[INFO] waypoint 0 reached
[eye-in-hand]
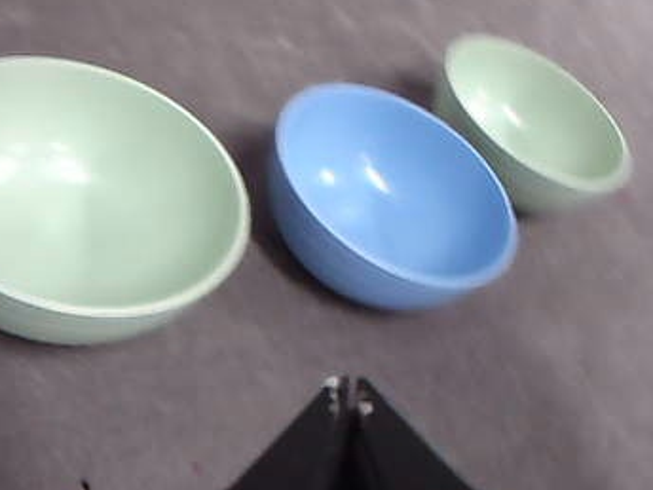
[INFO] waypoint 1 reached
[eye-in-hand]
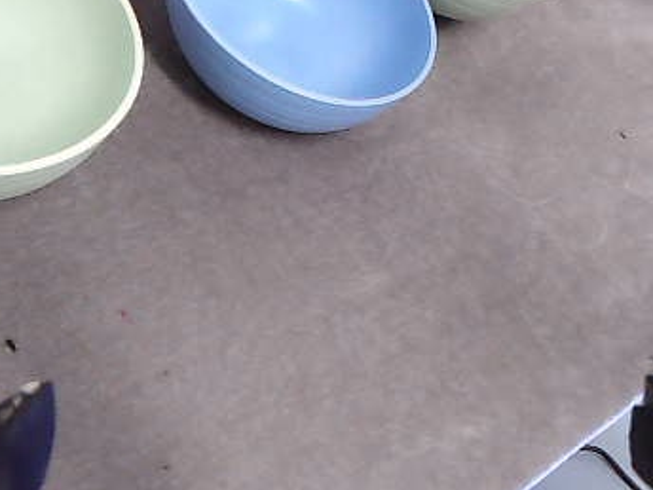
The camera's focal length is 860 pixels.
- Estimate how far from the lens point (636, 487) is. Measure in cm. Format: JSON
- {"result_cm": 144.1}
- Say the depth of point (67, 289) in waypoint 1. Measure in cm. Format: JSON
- {"result_cm": 34.3}
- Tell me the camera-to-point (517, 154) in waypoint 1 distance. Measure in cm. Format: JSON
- {"result_cm": 50.1}
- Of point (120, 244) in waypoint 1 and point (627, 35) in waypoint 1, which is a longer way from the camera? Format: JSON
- {"result": "point (627, 35) in waypoint 1"}
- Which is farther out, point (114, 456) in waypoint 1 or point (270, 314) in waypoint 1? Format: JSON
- {"result": "point (270, 314) in waypoint 1"}
